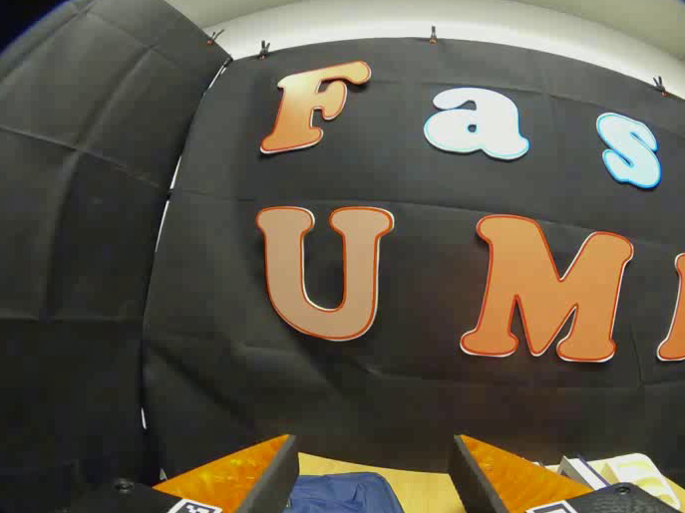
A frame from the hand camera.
1. How far is point (129, 305) from me, looking through this camera?
73.8 cm.
2. How far is point (389, 476) from me, looking through this camera?
59.5 cm.
3. How far is point (517, 437) from me, looking through this camera?
56.6 cm.
